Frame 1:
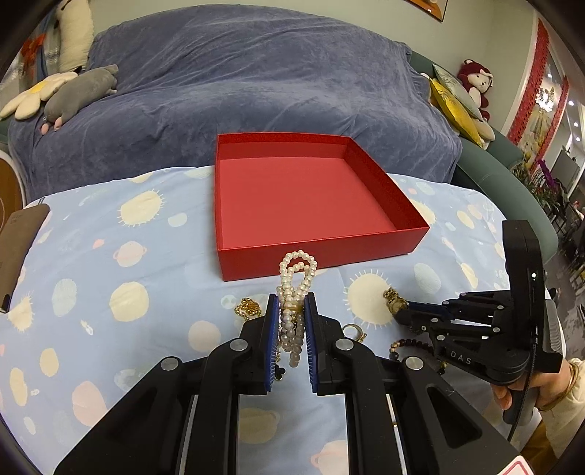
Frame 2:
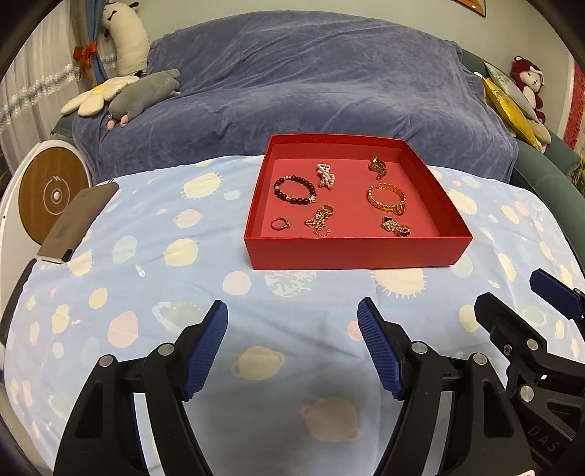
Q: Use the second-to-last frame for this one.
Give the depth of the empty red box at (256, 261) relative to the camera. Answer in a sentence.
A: Seen from the camera, the empty red box at (256, 261) lies at a depth of 19.8cm.
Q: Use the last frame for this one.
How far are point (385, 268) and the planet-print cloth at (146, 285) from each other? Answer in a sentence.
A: The estimated distance from the planet-print cloth at (146, 285) to point (385, 268) is 26.8cm.
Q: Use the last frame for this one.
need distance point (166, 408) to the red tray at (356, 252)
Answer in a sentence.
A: Measured in 3D, the distance from point (166, 408) to the red tray at (356, 252) is 19.4cm.
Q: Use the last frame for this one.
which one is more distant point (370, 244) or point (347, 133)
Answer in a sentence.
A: Of point (370, 244) and point (347, 133), the one with the larger depth is point (347, 133).
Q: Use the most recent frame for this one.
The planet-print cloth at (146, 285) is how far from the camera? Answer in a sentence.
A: The camera is separated from the planet-print cloth at (146, 285) by 21.7cm.
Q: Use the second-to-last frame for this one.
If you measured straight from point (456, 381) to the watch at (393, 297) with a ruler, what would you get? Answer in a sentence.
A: The direct distance between point (456, 381) and the watch at (393, 297) works out to 12.9cm.
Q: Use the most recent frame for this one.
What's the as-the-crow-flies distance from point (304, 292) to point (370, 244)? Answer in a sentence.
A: The direct distance between point (304, 292) and point (370, 244) works out to 7.8cm.
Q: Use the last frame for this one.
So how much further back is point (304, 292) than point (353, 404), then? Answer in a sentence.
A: The camera's distance to point (304, 292) is greater than its distance to point (353, 404) by 7.2cm.
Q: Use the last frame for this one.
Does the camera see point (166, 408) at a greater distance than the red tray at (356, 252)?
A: No.
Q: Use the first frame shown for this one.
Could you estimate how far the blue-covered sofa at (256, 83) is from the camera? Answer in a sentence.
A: The depth of the blue-covered sofa at (256, 83) is 74.5cm.
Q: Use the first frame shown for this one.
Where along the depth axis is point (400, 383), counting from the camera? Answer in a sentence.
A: The depth at point (400, 383) is 5.7cm.
